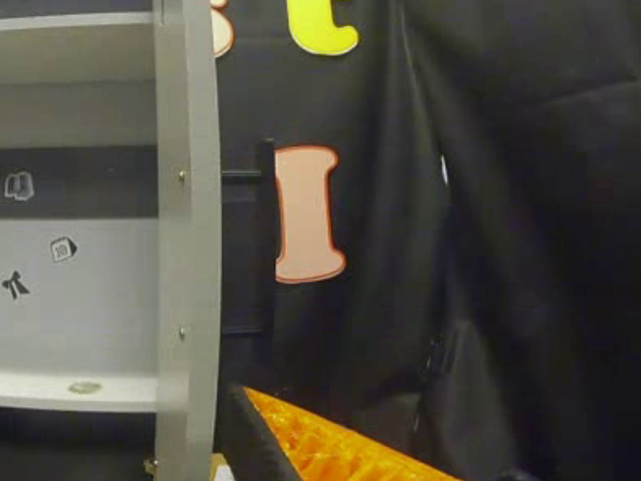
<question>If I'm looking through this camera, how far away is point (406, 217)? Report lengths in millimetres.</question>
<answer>1202</answer>
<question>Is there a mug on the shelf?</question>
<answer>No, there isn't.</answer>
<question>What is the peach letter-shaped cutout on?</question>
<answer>The black curtain</answer>
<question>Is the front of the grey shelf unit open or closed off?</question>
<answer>The front of the shelf unit is open.</answer>
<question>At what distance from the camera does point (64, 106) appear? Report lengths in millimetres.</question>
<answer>731</answer>
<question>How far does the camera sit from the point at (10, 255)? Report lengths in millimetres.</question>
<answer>729</answer>
